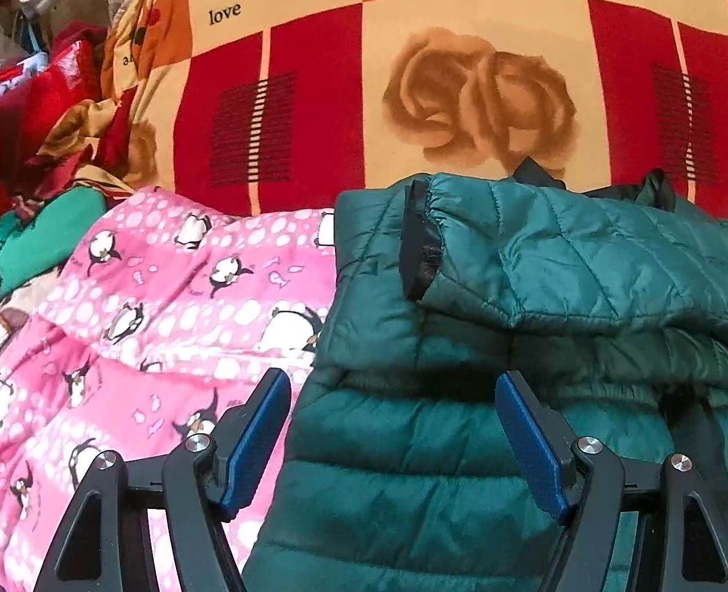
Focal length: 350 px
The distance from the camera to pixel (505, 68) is 27 cm.
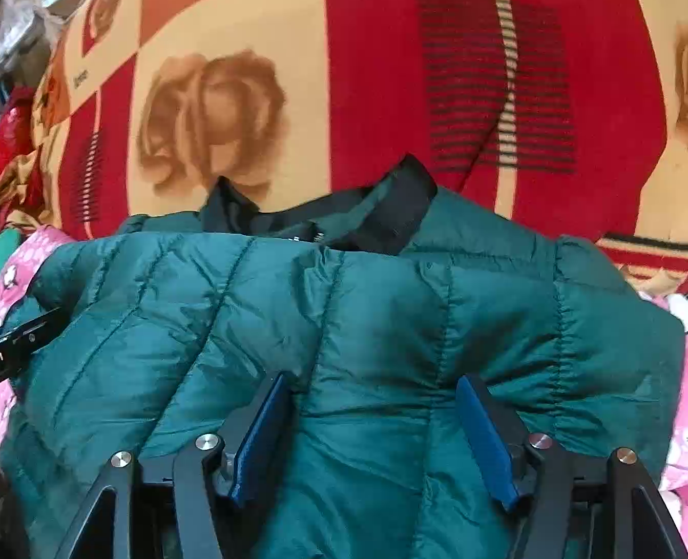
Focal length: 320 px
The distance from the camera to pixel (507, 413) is 8 cm.
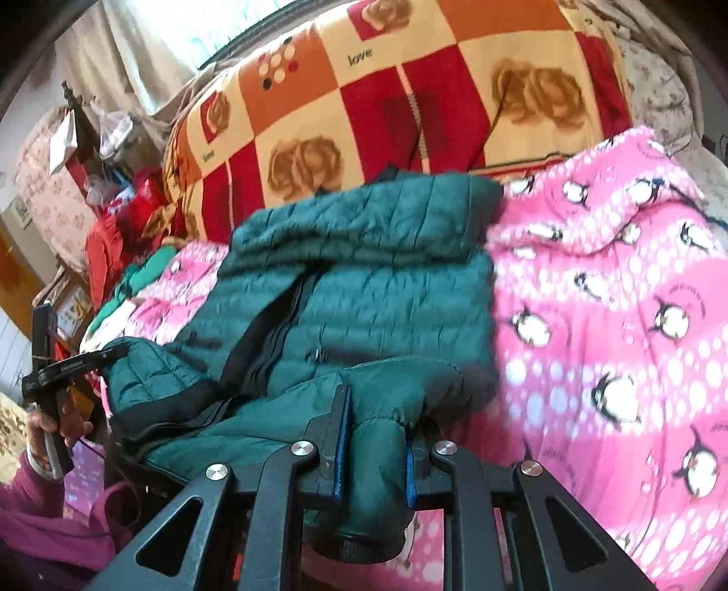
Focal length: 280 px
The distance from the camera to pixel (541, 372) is 20 cm.
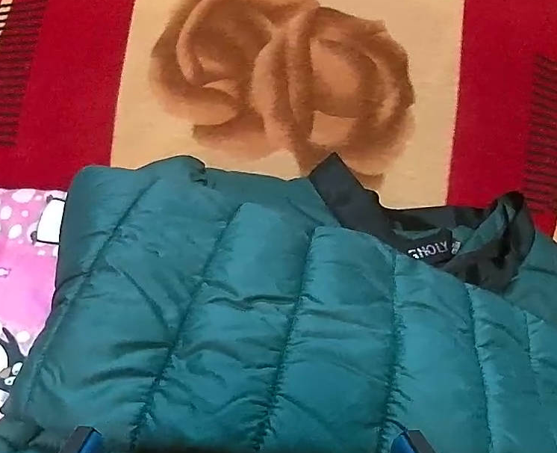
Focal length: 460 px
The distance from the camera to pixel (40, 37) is 33 cm.
